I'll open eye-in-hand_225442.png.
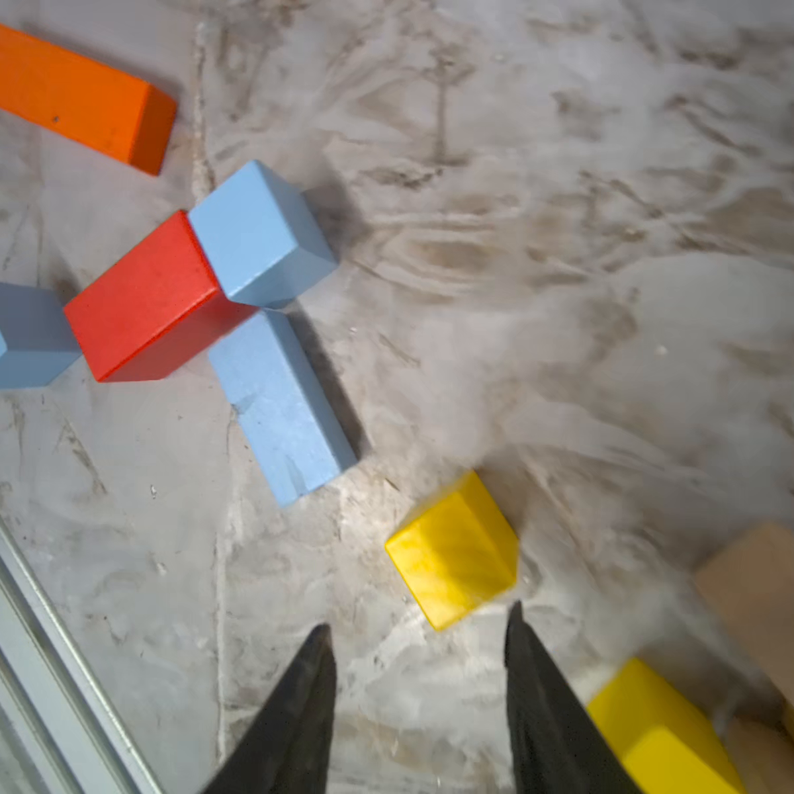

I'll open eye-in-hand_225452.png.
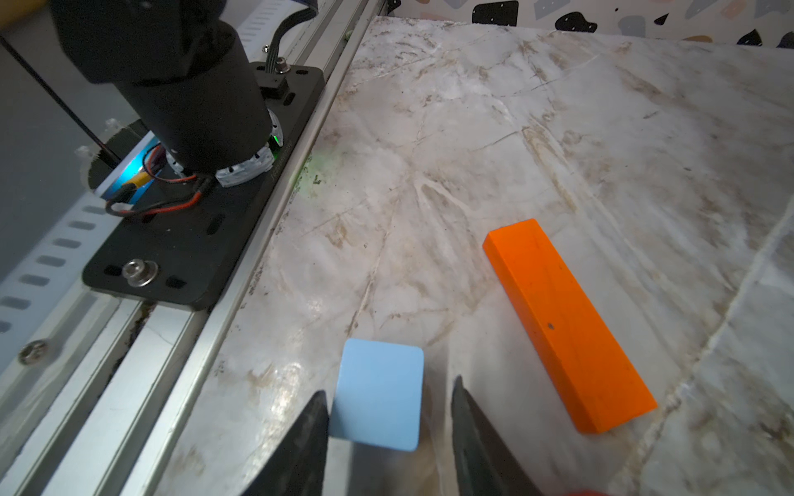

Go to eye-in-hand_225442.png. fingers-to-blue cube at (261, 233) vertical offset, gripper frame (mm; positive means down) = -68
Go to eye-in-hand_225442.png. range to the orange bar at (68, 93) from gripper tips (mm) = 222
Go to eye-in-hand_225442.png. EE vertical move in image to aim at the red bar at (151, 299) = up
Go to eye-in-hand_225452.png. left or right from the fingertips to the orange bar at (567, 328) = right
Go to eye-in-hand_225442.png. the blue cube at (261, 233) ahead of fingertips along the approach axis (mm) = 80
